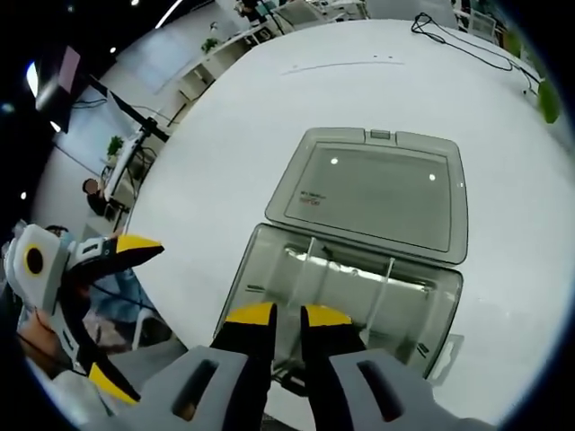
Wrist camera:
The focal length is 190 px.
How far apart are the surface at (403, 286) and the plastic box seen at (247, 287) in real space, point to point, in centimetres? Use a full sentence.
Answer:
The straight-line distance between the surface at (403, 286) and the plastic box seen at (247, 287) is 13.1 centimetres.
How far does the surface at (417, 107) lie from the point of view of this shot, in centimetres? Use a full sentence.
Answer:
Along the camera's viewing axis, the surface at (417, 107) is 17.6 centimetres out.
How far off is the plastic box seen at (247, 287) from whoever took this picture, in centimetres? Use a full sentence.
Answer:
The distance from the camera to the plastic box seen at (247, 287) comes out to 15.3 centimetres.
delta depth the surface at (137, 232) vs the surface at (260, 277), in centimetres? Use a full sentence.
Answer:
The distance from the camera to the surface at (137, 232) exceeds that to the surface at (260, 277) by 23.3 centimetres.
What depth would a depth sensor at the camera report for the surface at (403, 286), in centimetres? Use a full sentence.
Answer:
The image puts the surface at (403, 286) at a depth of 12.5 centimetres.
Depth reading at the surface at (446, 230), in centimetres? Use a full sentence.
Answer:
Measured from the camera, the surface at (446, 230) is 10.3 centimetres away.
